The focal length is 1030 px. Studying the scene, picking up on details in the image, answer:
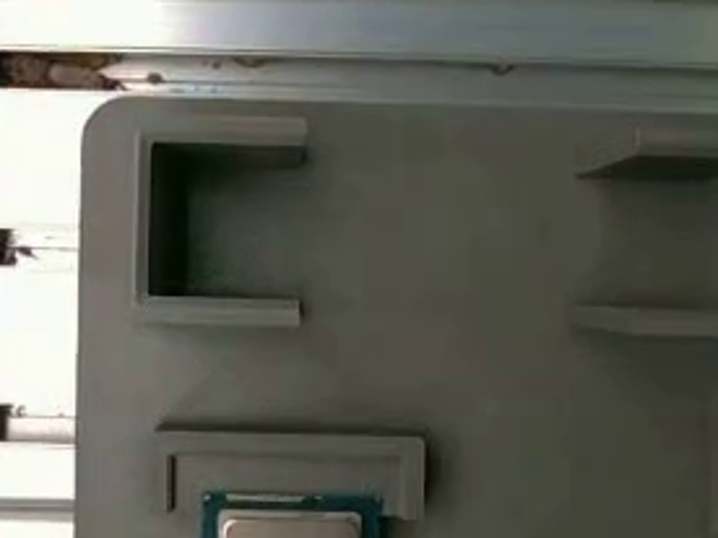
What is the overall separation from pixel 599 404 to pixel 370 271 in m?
0.06

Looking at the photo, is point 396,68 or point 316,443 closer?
point 316,443

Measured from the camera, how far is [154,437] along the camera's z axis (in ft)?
0.70

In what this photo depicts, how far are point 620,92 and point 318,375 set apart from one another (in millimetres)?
94

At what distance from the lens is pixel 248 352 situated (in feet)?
0.74

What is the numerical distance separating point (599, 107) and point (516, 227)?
0.118 feet

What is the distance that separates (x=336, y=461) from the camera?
21.7 centimetres

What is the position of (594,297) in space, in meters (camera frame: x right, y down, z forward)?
(0.051, 0.007, 0.231)

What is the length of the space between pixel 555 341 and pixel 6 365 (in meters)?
0.12

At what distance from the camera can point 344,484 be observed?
21.7 centimetres

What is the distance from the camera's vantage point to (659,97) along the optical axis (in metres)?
0.24

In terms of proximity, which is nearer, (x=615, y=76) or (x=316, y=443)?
(x=316, y=443)

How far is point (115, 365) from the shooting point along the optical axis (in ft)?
0.73

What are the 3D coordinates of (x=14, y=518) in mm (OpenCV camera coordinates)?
(-79, 57, 228)

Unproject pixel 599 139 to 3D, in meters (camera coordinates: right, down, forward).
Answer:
(0.052, -0.028, 0.233)

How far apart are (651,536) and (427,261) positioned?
80 millimetres

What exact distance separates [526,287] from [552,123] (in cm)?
3.6

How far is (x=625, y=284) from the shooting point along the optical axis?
0.761 ft

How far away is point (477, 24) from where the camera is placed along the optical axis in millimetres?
238

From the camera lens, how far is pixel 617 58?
0.24 m
